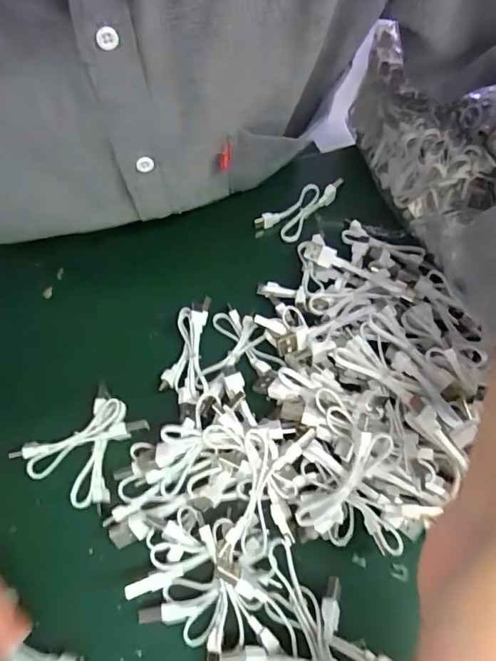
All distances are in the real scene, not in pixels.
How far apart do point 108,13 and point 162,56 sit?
0.032m

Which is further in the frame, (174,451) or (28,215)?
(28,215)

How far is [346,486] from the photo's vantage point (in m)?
0.255

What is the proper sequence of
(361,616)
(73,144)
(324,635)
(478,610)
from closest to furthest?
(478,610) → (324,635) → (361,616) → (73,144)

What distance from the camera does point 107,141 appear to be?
296 mm

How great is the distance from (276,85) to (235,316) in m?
0.148

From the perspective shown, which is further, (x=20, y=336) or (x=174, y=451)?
(x=20, y=336)

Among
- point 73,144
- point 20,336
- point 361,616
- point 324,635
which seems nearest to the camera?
point 324,635

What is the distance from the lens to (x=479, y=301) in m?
0.233

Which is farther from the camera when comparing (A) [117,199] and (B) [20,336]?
(B) [20,336]

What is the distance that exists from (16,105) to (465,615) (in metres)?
0.317

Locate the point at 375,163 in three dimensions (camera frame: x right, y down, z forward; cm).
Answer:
(10.3, -13.6, 40.1)

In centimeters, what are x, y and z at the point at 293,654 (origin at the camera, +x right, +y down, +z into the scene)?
(2.2, 15.8, 24.0)

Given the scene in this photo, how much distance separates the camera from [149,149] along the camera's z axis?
0.992ft

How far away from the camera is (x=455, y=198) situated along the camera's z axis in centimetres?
30.6

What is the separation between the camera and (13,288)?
382 millimetres

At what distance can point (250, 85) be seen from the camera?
0.281m

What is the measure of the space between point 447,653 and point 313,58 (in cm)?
27.9

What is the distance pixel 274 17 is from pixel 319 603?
300 mm

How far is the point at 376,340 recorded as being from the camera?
12.04 inches

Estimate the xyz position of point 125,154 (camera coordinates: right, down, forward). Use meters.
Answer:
(-0.076, -0.109, 0.303)

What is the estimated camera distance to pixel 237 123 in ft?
0.988

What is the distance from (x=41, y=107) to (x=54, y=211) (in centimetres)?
7.3
